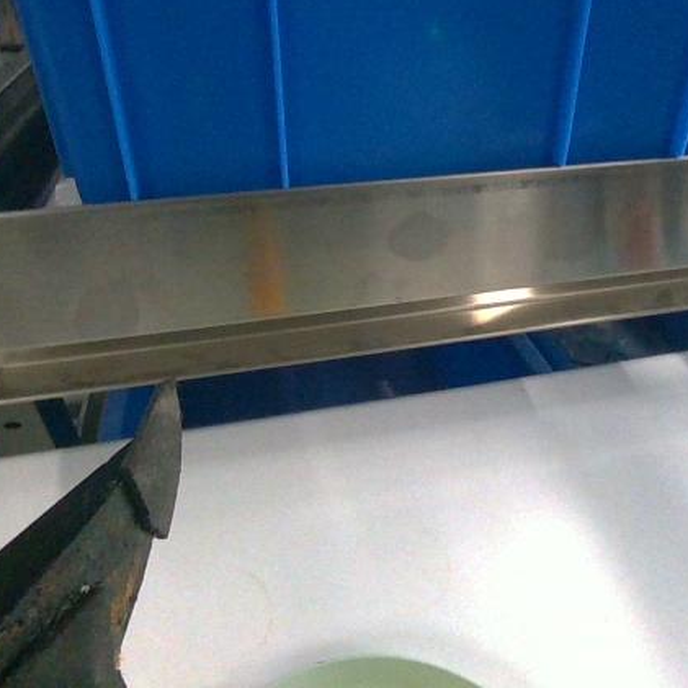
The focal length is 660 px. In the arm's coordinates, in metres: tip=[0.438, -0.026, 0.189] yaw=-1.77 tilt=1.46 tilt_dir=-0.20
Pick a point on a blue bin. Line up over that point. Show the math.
Blue bin: pixel (370, 49)
Going straight down, the gripper lands: below the image
Error right in the image ~ -0.011 m
Error up in the image ~ 0.223 m
Image right, in the arm's axes = (cos(yaw), sin(yaw)) = (cos(-1.77), sin(-1.77)) = (-0.198, -0.980)
Image up, in the arm's axes = (-sin(yaw), cos(yaw)) = (0.980, -0.198)
Move = error right * image right + error up * image up = -0.011 * (-0.198, -0.980) + 0.223 * (0.980, -0.198) = (0.221, -0.033) m
Target = tip + move = (0.438, -0.026) + (0.221, -0.033) = (0.659, -0.059) m
Length of the move = sqrt(0.221**2 + (-0.033)**2) = 0.223 m
Lined up to begin with (within 0.02 m)? 0.223 >= 0.02, so no
